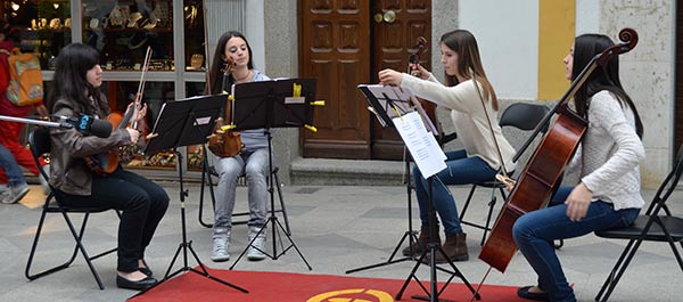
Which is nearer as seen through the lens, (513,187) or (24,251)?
(513,187)

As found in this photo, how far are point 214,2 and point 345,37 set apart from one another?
128cm

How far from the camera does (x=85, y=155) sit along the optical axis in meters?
6.60

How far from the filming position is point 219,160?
7828 millimetres

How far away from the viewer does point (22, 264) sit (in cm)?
754

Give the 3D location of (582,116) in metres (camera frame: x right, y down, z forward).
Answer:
(1.24, -0.18, 5.77)

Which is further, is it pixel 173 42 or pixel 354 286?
pixel 173 42

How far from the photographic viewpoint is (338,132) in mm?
10844

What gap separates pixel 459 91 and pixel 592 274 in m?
1.39

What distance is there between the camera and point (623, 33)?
5.42 metres

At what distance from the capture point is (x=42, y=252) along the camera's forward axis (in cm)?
786

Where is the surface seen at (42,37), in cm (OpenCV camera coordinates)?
(-304, -116, 1138)

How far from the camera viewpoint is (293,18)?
10578 mm

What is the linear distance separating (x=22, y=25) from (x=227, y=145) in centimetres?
480

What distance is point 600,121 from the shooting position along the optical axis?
5.68 meters

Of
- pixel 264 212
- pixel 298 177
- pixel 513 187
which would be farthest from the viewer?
pixel 298 177

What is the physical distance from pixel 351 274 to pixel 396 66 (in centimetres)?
387

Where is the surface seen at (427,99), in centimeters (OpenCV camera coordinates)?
(53, -32, 692)

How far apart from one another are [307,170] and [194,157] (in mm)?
1163

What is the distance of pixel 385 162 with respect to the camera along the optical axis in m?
10.7

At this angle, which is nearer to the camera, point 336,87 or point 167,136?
point 167,136

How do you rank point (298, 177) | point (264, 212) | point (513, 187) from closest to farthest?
point (513, 187) < point (264, 212) < point (298, 177)

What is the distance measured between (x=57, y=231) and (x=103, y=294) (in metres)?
1.99
